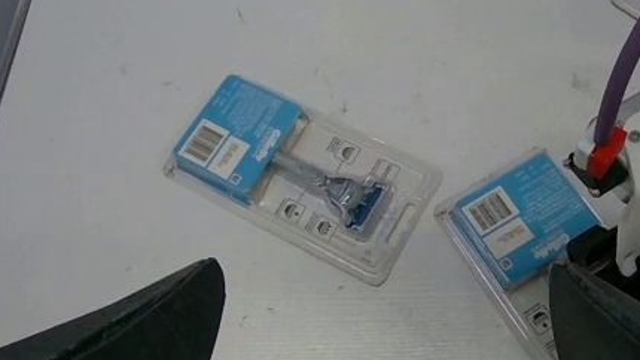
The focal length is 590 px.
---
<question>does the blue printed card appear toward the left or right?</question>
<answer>right</answer>
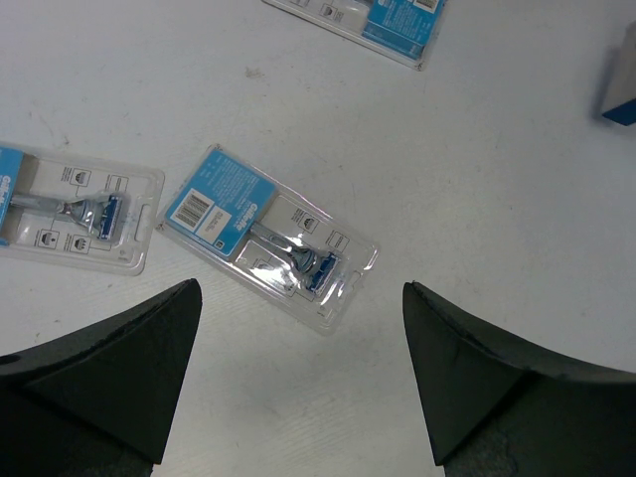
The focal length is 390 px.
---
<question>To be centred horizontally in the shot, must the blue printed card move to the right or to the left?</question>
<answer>right</answer>
